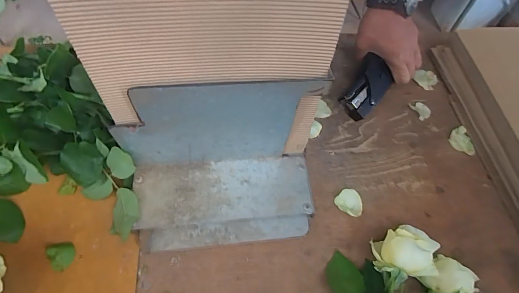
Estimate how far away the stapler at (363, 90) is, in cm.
47.7
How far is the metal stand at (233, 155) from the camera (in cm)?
32.1
